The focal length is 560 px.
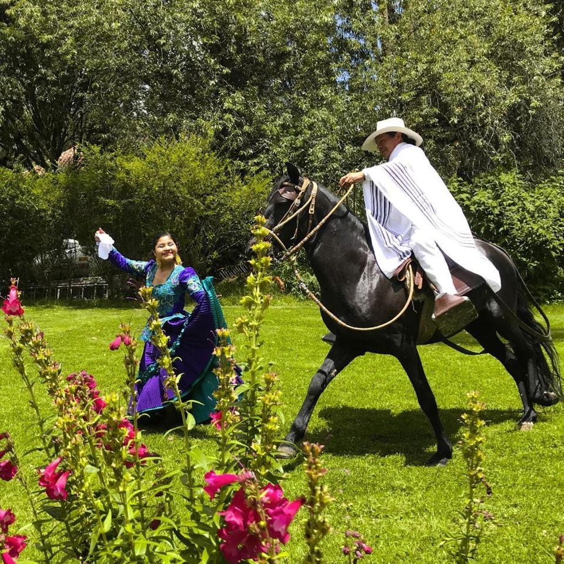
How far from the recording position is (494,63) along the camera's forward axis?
17938 mm

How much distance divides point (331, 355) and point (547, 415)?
249 cm

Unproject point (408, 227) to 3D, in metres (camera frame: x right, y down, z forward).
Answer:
(1.01, -0.44, 4.48)

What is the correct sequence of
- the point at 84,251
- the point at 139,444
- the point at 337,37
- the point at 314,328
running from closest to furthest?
the point at 139,444 → the point at 314,328 → the point at 84,251 → the point at 337,37

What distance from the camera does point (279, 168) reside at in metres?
18.5

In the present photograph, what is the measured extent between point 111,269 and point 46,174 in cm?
384

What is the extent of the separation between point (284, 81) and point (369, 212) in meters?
16.2

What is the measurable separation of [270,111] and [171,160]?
4781mm

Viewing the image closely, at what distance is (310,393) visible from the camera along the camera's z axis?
14.9ft

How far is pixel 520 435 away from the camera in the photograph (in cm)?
498

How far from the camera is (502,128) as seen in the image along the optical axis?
17406 millimetres

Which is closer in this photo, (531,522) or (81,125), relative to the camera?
(531,522)

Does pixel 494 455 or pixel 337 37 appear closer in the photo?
pixel 494 455

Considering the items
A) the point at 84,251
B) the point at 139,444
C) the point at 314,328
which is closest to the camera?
the point at 139,444

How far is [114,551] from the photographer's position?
70.1 inches

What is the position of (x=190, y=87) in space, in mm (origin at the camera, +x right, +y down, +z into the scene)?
(-3052, -6446, 18625)

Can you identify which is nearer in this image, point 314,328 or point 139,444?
point 139,444

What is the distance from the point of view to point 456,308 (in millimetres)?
4305

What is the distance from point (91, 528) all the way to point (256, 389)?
743mm

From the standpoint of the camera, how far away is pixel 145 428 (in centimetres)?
551

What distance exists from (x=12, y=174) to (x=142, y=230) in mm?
4209

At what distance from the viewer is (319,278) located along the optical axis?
14.9 ft

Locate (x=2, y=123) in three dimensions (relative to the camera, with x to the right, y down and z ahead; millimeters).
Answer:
(-10621, -6019, 21328)
